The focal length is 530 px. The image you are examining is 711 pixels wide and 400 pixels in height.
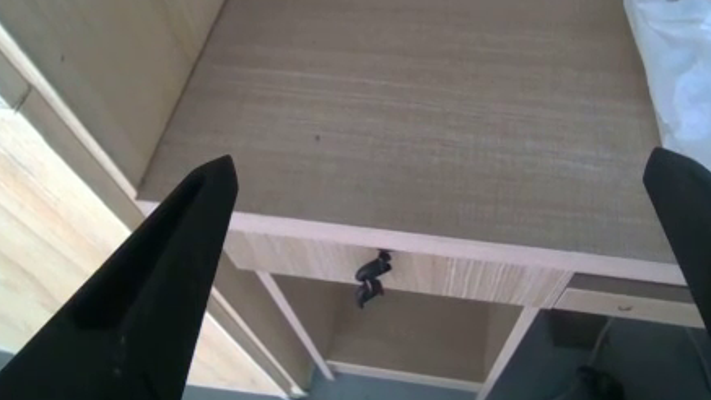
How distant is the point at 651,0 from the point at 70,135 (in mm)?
387

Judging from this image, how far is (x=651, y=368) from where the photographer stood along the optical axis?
979 millimetres

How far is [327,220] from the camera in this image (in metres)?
0.37

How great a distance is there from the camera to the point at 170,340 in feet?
0.32

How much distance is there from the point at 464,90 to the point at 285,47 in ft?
0.52

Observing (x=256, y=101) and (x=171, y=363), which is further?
(x=256, y=101)

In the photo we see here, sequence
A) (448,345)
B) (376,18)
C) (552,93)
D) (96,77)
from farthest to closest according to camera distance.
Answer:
(448,345) → (376,18) → (552,93) → (96,77)

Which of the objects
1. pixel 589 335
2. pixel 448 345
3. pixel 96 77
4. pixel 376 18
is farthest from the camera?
pixel 589 335

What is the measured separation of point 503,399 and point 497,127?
0.74 metres

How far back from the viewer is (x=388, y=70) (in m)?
0.44

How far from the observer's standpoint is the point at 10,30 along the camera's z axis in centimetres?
27.4

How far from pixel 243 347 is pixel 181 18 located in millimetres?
418

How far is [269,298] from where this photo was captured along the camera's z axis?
2.315ft

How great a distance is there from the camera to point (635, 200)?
360 millimetres

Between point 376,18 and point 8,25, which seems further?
point 376,18

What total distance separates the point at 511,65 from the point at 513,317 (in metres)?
0.31

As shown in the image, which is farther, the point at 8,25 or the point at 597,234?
the point at 597,234

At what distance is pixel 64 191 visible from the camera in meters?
0.37

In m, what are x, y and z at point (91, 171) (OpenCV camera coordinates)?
(-0.173, -0.019, 0.360)

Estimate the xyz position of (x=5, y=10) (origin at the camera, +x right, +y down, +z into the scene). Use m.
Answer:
(-0.172, -0.094, 0.270)

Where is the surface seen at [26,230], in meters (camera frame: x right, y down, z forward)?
(-0.262, 0.024, 0.440)

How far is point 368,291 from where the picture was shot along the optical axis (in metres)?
0.42

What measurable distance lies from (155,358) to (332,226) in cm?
28.2
